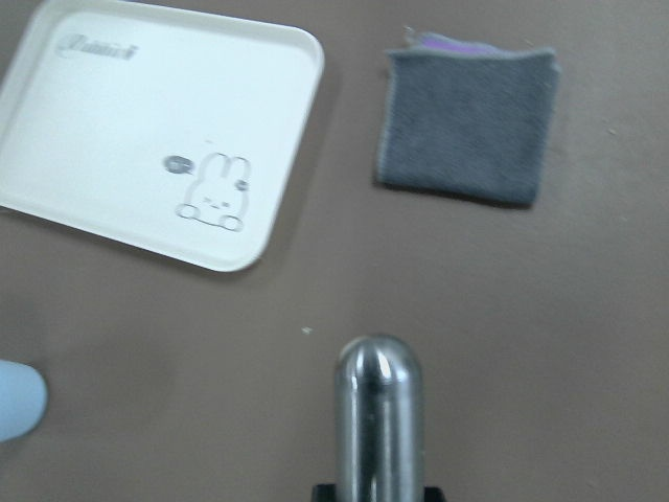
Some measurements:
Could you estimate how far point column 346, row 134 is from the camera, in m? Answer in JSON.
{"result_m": 0.400}
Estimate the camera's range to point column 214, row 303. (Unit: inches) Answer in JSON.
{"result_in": 15.2}
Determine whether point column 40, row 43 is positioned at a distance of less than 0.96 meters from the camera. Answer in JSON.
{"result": true}
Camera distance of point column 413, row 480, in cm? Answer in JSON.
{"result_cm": 13.6}
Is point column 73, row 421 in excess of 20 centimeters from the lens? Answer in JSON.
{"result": true}
